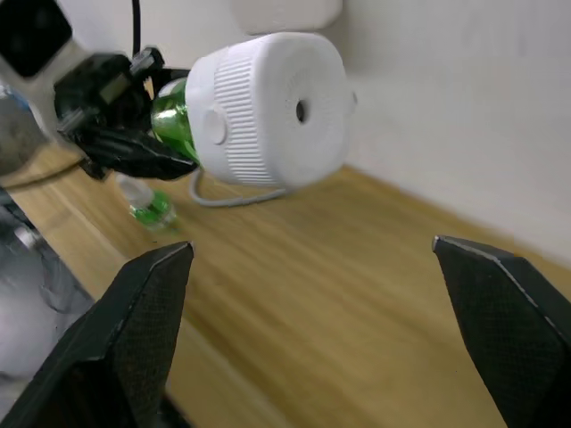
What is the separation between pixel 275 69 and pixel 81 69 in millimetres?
135

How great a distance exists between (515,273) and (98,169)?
0.697 ft

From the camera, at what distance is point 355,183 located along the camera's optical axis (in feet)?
1.245

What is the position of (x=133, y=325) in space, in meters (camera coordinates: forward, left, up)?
(0.064, 0.028, -0.021)

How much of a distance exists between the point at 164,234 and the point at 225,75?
0.322 m

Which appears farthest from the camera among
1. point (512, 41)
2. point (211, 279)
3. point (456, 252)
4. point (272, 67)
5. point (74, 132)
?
point (211, 279)

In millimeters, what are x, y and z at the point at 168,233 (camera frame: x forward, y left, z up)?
(408, 137, -24)

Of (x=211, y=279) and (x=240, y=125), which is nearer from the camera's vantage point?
(x=240, y=125)

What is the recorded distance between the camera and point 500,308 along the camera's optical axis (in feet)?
0.239

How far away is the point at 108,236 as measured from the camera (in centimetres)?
42.9

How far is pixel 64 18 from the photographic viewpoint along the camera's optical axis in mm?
188

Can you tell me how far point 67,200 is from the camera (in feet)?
1.592

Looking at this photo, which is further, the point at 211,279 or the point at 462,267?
the point at 211,279

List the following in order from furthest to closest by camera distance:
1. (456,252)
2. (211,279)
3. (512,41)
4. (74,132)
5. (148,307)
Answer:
(211,279)
(512,41)
(74,132)
(456,252)
(148,307)

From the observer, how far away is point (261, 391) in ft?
0.933

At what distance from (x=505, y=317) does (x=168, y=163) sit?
0.148 m

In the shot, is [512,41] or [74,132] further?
[512,41]

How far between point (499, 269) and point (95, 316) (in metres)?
0.082

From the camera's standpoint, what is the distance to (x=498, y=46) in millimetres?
248

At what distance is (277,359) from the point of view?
0.295 metres

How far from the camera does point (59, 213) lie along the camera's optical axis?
472 millimetres

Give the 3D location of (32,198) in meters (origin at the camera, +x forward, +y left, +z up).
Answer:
(0.504, 0.370, 0.021)

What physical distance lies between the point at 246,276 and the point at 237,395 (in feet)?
0.353
